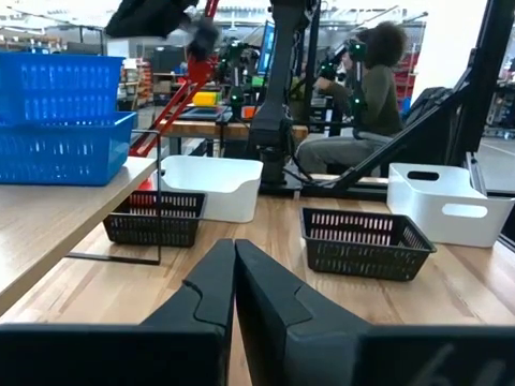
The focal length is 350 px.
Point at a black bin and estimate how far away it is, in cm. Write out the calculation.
Position in the image: (363, 245)
Endpoints: (306, 240), (434, 251)
Size in pixels = √((434 − 306)² + (251 − 240)²) = 128 px
True size ≈ 15.0 cm
Distance = focal length × true size / size in pixels = 350 × 15.0 / 128 = 41.0 cm
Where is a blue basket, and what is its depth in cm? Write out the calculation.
Position in the image: (70, 153)
Endpoints: (39, 125), (40, 184)
Size in pixels = √((40 − 39)² + (184 − 125)²) = 59 px
True size ≈ 6.0 cm
Distance = focal length × true size / size in pixels = 350 × 6.0 / 59 = 35.6 cm
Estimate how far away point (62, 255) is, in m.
0.232
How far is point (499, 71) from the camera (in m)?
0.612
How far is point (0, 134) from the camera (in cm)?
33.6
